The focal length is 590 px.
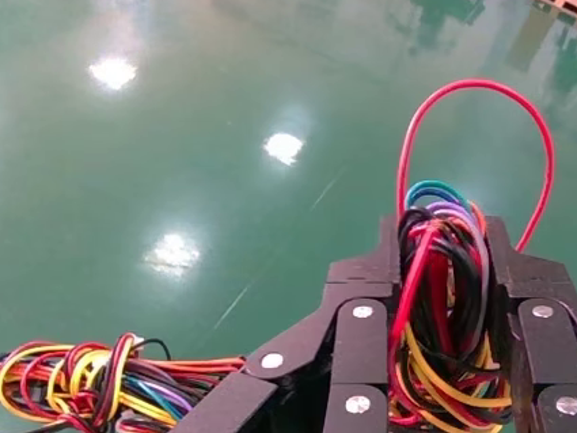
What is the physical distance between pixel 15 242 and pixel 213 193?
0.59 metres

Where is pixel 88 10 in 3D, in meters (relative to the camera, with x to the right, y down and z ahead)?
(-0.844, -0.897, 2.792)

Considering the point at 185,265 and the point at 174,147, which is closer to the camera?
the point at 185,265

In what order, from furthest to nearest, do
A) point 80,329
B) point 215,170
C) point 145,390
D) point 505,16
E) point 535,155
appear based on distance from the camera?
point 505,16 → point 535,155 → point 215,170 → point 80,329 → point 145,390

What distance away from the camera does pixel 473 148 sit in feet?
9.07

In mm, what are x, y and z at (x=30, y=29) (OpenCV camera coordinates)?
(-979, -728, 2536)

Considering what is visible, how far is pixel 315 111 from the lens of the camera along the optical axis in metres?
2.63

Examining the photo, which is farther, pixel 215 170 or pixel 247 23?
pixel 247 23

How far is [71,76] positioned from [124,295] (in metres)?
1.08

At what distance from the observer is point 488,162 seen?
270.4 cm

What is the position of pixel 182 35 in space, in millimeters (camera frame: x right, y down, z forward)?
(-462, -819, 2838)

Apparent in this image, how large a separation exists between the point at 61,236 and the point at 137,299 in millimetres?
291

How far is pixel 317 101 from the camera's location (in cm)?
269.8

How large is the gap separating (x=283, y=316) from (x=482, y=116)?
1.94 m

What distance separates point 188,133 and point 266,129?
320 mm

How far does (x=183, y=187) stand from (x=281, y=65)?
1096 millimetres

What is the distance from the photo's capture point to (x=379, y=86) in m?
2.98

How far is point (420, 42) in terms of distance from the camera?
358.5cm

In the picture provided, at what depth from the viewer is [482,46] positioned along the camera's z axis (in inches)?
149.75

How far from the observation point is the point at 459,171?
2564mm

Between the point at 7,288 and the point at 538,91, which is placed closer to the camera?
the point at 7,288

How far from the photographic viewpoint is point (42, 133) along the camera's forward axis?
6.750 feet

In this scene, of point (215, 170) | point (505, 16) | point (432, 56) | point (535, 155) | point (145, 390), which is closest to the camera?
point (145, 390)
